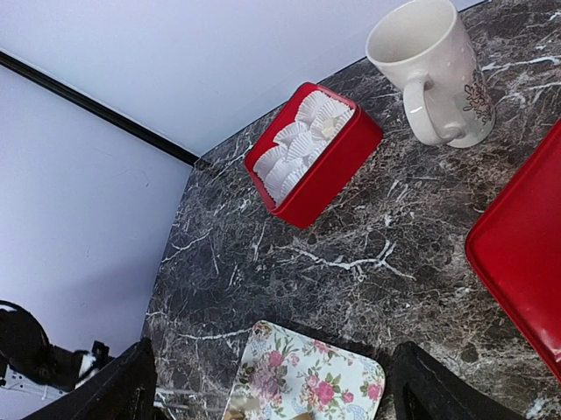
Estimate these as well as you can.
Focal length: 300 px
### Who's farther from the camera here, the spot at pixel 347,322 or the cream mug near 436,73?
The spot at pixel 347,322.

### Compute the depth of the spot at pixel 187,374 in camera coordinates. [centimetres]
49.6 centimeters.

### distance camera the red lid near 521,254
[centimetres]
18.8 centimeters.

